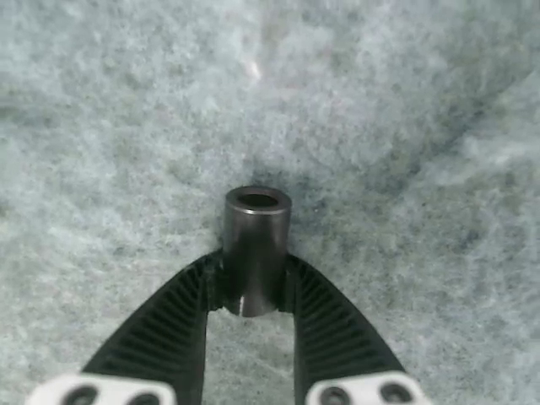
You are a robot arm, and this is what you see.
Is the dark grey metal tube sleeve at (255, 245) more than 200 millimetres from where the picture was taken?
A. Yes
B. No
B.
I want to know how far point (477, 332) is from the dark grey metal tube sleeve at (255, 245).
A. 42 millimetres
B. 90 millimetres
C. 20 millimetres
D. 9 millimetres
B.
Depth to point (490, 320), please.
A. 303 millimetres
B. 89 millimetres
C. 201 millimetres
D. 134 millimetres
D.
Depth reading at point (426, 186)?
A. 17 millimetres
B. 33 millimetres
C. 119 millimetres
D. 62 millimetres
C.
Find the depth of point (287, 54).
A. 154 millimetres
B. 107 millimetres
B.
Which lies at a shorter distance from the camera: point (477, 332) or point (267, 205)?
A. point (267, 205)
B. point (477, 332)
A.
